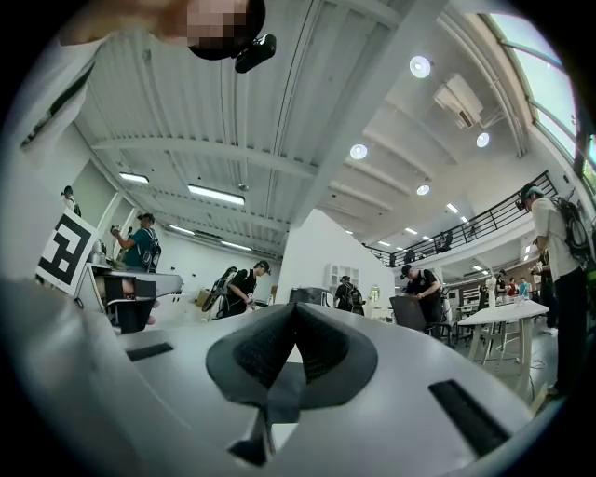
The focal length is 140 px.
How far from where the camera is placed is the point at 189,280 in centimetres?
461.1

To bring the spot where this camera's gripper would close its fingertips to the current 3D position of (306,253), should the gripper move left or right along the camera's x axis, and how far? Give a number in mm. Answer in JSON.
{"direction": "right", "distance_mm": 234}

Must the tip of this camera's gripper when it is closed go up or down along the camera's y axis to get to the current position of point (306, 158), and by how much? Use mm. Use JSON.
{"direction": "up", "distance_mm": 1133}

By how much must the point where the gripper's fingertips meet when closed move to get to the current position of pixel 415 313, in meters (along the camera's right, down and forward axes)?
(1.363, 0.843, 1.105)

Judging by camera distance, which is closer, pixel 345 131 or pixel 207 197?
pixel 345 131

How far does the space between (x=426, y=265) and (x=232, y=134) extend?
24.631 feet

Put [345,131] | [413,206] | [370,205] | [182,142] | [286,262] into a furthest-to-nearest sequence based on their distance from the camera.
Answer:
[370,205], [413,206], [286,262], [182,142], [345,131]

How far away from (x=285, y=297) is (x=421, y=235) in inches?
282.29

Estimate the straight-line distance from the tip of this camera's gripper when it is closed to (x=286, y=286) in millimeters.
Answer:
2766

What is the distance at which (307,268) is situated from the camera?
347.2 centimetres

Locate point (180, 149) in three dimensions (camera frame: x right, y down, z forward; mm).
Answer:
(-1814, -1330, 1579)

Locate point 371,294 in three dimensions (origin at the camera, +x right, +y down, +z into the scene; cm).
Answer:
(219.9, 178.0, 377.3)

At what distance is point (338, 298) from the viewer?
2888mm

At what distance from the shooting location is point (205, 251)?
16.964ft

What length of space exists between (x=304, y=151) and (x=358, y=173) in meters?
4.913

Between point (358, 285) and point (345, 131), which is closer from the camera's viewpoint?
point (345, 131)

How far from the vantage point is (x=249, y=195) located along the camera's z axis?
9.013ft

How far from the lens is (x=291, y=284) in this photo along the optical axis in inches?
108.36

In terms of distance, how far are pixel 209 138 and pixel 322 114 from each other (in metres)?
1.589

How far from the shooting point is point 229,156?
5.612 feet

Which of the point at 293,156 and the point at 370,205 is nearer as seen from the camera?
the point at 293,156

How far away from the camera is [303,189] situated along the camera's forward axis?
2295 millimetres

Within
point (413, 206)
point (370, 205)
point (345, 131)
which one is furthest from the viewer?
point (370, 205)

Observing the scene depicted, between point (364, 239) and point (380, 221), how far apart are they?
1568 mm

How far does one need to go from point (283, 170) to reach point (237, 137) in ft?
2.594

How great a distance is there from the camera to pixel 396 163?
469.0 cm

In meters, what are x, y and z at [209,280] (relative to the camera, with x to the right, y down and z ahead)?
(-3.488, 1.772, 4.845)
